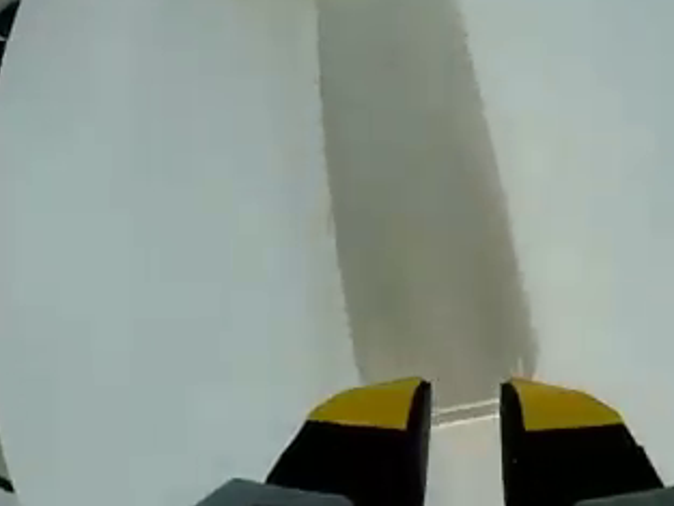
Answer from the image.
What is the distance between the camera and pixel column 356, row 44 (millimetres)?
Approx. 180 mm
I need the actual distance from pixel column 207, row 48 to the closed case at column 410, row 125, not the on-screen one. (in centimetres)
Approx. 11.2 cm
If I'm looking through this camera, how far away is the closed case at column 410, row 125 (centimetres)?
Approx. 16.6 cm
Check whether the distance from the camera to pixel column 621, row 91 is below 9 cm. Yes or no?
No
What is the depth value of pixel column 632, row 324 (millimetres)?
Approx. 145 mm
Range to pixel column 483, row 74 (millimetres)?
Approx. 168 mm
